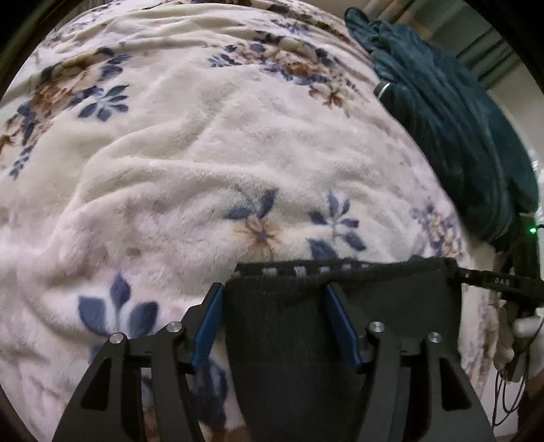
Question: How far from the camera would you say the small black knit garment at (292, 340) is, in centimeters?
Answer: 10.2

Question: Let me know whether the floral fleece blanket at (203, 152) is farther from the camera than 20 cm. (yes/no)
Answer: no

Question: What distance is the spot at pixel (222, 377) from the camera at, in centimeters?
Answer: 9.5

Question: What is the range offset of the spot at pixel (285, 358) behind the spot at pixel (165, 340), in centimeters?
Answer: 3.3

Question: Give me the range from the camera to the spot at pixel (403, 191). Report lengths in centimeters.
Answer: 22.6

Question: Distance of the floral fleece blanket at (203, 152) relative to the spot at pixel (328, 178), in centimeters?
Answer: 10.5

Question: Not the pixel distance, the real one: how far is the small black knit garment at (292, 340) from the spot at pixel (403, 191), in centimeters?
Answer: 22.8

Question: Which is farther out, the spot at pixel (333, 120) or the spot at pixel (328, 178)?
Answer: spot at pixel (333, 120)

